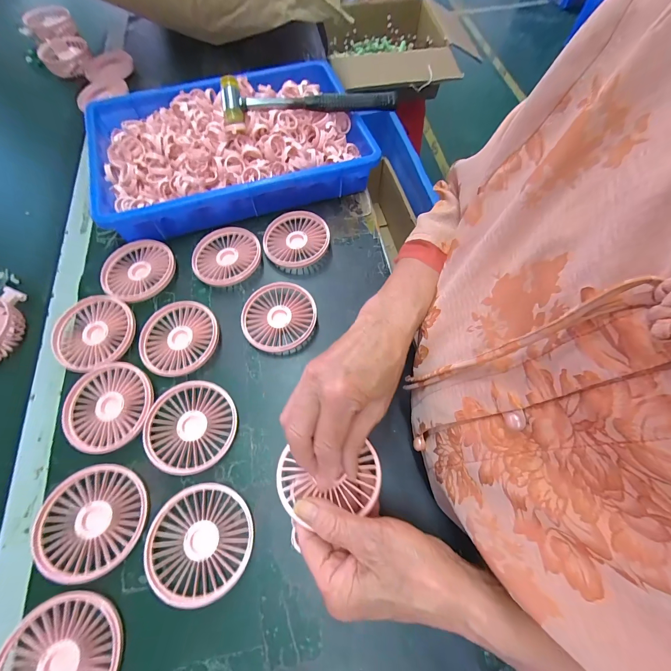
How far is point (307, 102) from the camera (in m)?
0.398
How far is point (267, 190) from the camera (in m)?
0.406
